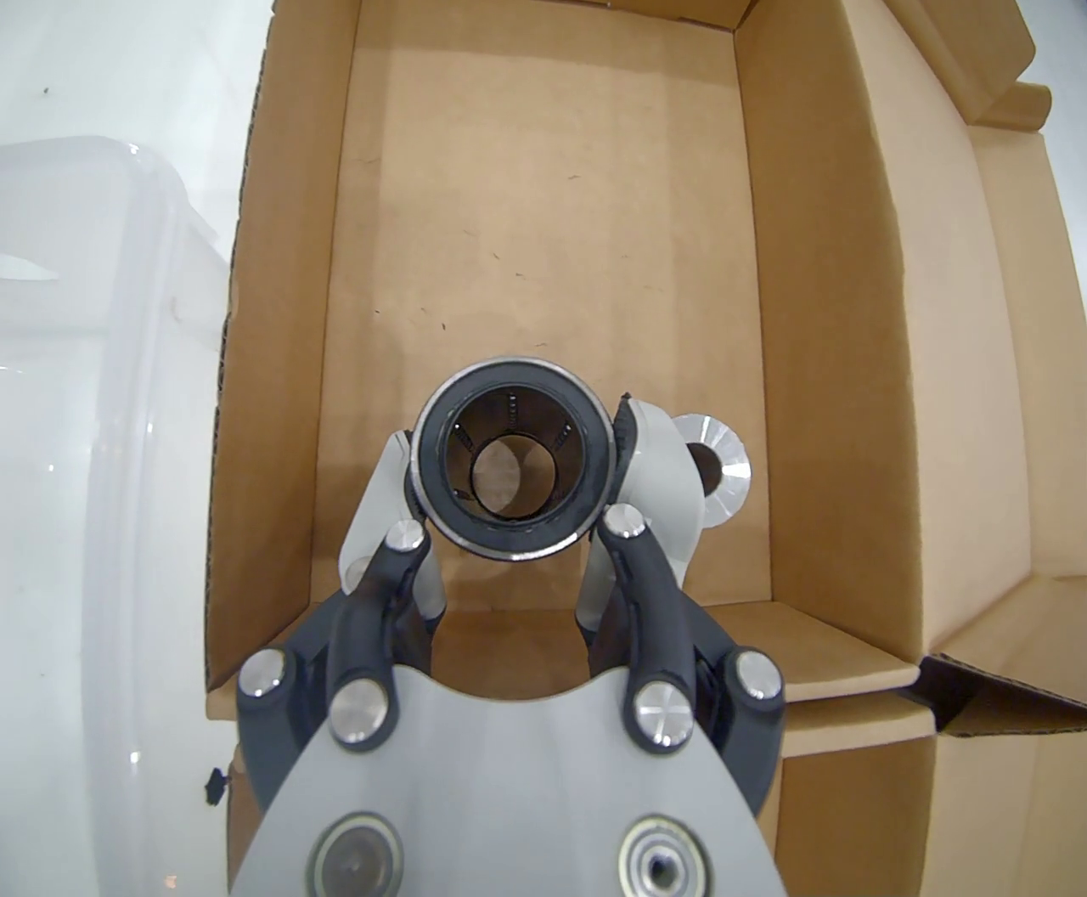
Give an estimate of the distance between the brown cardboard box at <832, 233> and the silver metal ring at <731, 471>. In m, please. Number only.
0.113

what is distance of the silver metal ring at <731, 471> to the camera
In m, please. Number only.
0.135

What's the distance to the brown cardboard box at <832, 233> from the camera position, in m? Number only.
0.158

